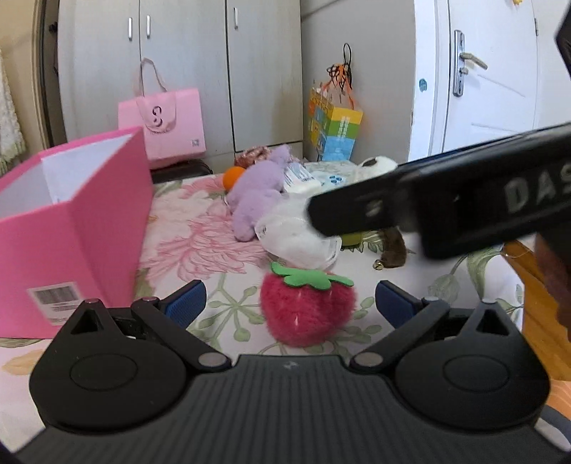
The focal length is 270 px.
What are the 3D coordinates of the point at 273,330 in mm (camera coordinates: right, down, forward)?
(-9, 71, 162)

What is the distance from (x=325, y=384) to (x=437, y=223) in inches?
2.20

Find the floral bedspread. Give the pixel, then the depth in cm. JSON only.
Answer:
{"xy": [200, 228], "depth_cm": 29.5}

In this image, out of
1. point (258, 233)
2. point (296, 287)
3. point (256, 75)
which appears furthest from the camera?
point (256, 75)

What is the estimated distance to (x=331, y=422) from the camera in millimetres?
37

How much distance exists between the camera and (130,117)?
0.772 m

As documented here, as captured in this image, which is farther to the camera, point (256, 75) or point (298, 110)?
point (298, 110)

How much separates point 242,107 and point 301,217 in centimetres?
97.1

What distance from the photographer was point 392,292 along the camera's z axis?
0.122m

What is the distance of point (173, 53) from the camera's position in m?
0.804

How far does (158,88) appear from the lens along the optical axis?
0.841 meters

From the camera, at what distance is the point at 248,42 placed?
36.10 inches

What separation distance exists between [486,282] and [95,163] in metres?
0.531

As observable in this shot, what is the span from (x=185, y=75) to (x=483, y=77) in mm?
1098

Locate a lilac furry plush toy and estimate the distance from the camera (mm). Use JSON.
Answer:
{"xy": [255, 193], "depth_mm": 281}

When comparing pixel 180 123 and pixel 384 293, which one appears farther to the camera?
pixel 180 123

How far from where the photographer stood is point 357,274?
225 millimetres

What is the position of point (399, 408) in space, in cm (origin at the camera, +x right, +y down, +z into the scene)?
(2.2, 3.7, 3.9)

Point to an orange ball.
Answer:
[232, 177]

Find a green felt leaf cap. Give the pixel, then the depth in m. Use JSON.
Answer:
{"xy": [313, 279], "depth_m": 0.169}

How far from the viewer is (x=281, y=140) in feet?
3.962
